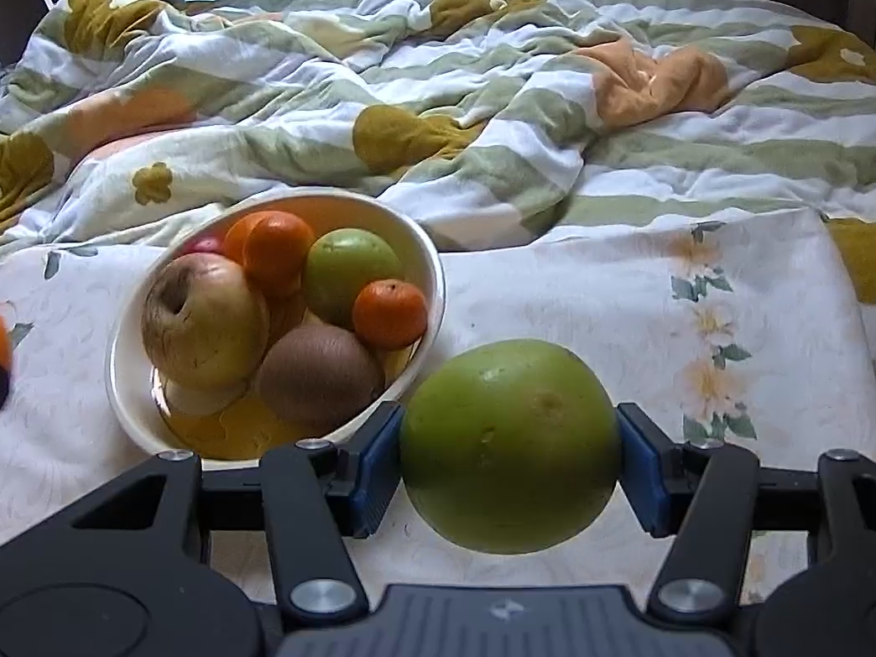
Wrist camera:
- Suppose a robot must pull the bowl @ (129, 378), not push it, so it ends up further off-centre in the image. Which side of the bowl @ (129, 378) should the gripper hold, left or right?
- left
- To move the bowl @ (129, 378) toward the frame edge it is already nearest, should the wrist yaw right or left?
- right
